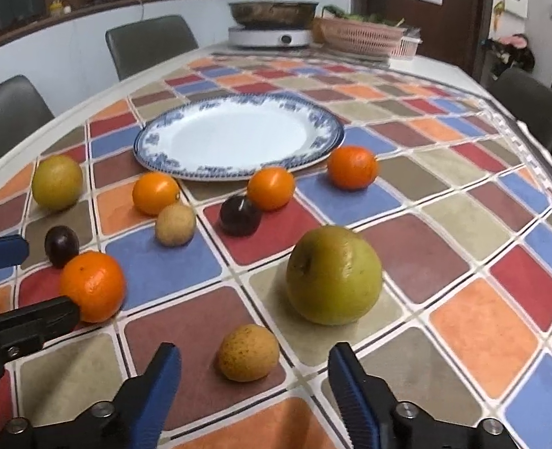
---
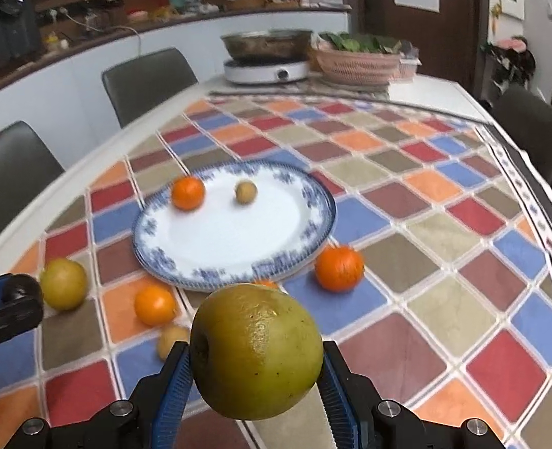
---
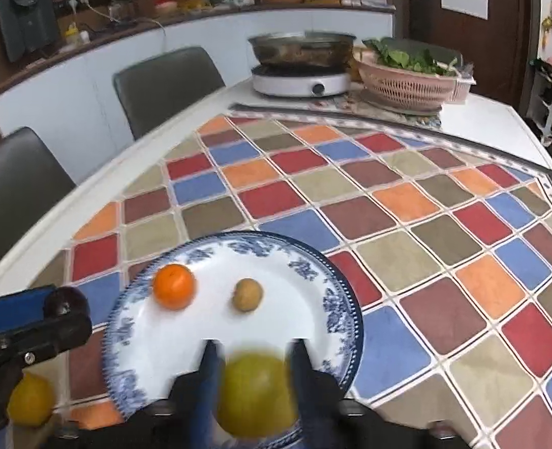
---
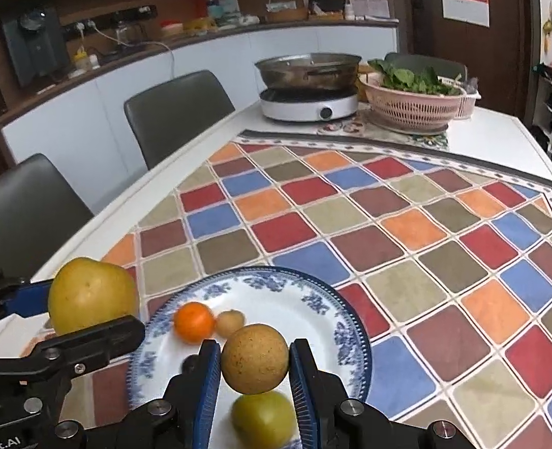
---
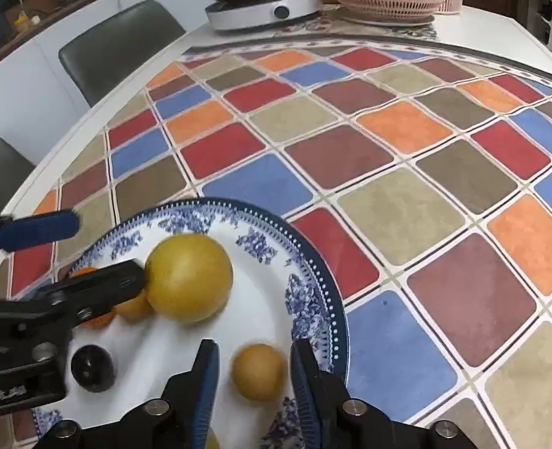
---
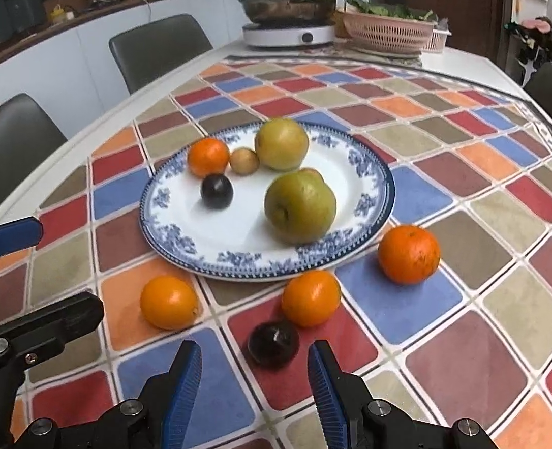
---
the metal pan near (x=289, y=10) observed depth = 62.6 cm
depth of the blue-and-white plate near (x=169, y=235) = 22.8 cm
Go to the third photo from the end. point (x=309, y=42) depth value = 164.4 cm
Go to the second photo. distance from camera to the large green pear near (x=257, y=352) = 8.3 cm
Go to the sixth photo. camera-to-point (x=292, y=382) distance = 15.3 cm
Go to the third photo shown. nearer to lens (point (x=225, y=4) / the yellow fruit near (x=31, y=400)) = the yellow fruit near (x=31, y=400)
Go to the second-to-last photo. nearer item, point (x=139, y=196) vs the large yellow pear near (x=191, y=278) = the large yellow pear near (x=191, y=278)
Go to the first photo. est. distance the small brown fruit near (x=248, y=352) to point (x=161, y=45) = 107.0 cm
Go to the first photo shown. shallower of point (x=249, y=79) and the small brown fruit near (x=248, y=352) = the small brown fruit near (x=248, y=352)
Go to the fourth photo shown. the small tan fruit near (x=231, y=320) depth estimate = 26.9 cm
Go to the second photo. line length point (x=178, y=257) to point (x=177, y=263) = 1.1 cm
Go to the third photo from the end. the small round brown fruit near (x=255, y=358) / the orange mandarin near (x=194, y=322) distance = 18.1 cm
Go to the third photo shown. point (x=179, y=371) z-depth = 21.6 cm
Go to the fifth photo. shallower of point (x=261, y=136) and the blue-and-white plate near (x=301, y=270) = the blue-and-white plate near (x=301, y=270)
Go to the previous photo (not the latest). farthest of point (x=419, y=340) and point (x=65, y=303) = point (x=419, y=340)
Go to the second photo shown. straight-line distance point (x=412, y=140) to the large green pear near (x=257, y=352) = 51.8 cm
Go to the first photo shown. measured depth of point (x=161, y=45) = 88.1 cm
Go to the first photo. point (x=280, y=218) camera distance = 22.4 cm
